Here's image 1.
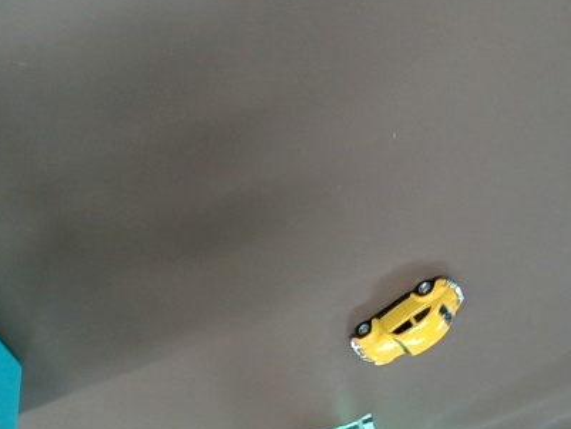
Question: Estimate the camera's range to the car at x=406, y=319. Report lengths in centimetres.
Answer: 50.0 centimeters.

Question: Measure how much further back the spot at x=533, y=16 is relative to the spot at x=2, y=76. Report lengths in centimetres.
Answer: 6.6 centimeters.

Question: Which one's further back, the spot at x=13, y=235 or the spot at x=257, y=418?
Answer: The spot at x=257, y=418.

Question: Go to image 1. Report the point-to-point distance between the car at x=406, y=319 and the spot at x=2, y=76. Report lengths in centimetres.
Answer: 37.4 centimeters.

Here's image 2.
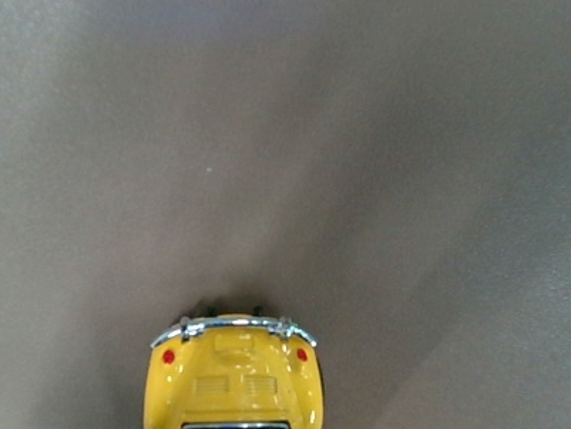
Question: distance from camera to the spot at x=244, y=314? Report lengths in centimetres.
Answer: 14.6 centimeters.

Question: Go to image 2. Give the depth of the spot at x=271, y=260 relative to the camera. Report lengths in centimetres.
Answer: 14.2 centimeters.

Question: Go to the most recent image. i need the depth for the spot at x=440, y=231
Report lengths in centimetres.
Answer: 14.6 centimeters.

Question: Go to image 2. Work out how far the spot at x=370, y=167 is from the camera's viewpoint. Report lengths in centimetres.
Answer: 13.7 centimeters.

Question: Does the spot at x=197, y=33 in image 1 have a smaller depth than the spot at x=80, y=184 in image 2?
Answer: No.

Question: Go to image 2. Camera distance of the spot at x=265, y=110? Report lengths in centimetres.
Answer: 12.9 centimeters.

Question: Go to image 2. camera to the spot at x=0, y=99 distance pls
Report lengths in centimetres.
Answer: 11.9 centimeters.

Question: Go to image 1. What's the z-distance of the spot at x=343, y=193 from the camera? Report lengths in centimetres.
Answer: 45.0 centimeters.

